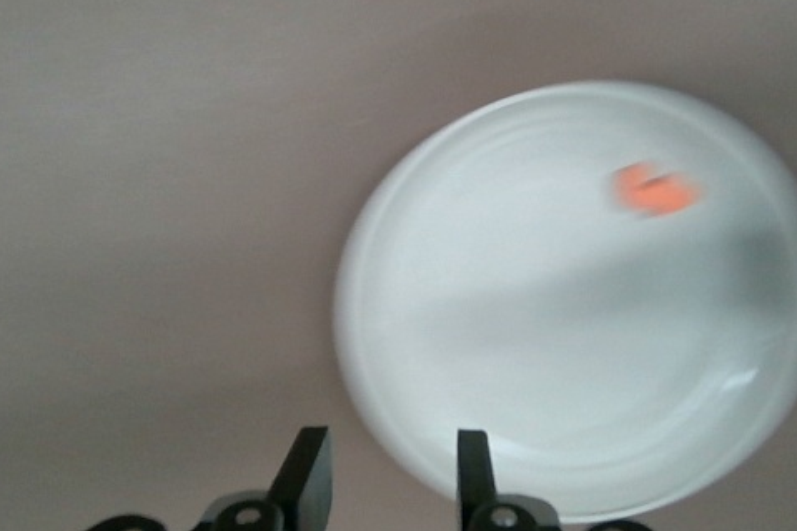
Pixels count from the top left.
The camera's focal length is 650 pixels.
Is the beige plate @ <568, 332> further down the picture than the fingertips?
no
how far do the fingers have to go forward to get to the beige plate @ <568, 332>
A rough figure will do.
5 inches
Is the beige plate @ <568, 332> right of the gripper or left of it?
right
